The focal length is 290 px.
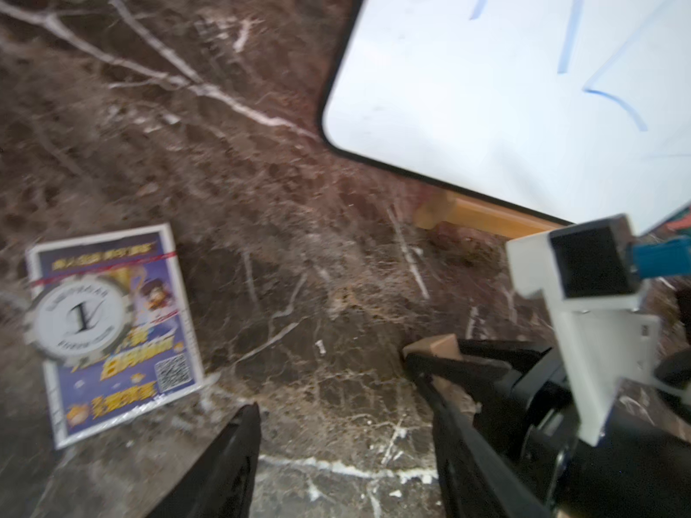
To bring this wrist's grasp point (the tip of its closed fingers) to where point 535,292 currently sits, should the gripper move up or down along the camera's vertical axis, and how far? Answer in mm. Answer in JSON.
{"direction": "up", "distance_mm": 33}

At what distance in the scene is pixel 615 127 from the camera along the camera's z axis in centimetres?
22.0

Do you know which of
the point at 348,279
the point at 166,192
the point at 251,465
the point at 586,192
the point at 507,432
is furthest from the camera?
the point at 586,192

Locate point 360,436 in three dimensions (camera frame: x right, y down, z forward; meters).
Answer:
(0.010, 0.113, 0.201)

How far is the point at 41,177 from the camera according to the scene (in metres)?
0.160

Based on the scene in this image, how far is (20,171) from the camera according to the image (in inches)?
6.18

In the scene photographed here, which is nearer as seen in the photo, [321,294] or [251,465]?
[251,465]

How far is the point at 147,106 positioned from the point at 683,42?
0.349 metres

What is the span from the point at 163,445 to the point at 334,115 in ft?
0.641

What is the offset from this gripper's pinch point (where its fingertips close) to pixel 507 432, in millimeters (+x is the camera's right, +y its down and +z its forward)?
(80, 31, 48)

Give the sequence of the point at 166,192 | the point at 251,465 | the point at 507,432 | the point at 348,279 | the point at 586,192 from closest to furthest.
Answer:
the point at 251,465 < the point at 507,432 < the point at 166,192 < the point at 348,279 < the point at 586,192

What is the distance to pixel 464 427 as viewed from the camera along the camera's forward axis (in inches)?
3.14

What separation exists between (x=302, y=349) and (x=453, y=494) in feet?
0.429

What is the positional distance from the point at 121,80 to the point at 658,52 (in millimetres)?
350

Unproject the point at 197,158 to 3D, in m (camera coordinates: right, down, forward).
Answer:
(-0.105, -0.067, 0.203)

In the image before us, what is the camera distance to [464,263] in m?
0.294

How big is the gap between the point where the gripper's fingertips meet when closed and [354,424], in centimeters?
12.0

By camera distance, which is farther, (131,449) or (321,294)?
(321,294)

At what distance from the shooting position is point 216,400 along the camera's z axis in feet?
0.557

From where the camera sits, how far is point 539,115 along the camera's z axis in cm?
20.0

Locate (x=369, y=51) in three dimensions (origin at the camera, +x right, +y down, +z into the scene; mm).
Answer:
(13, -103, 151)

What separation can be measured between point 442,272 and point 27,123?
30.9 cm

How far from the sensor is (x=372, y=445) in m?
0.203

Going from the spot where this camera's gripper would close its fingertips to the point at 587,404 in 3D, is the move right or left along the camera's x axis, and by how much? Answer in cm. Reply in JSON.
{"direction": "right", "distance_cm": 10.7}

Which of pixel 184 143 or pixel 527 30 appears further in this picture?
pixel 184 143

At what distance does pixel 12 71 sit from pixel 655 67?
15.78 inches

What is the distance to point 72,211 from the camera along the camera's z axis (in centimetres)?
16.2
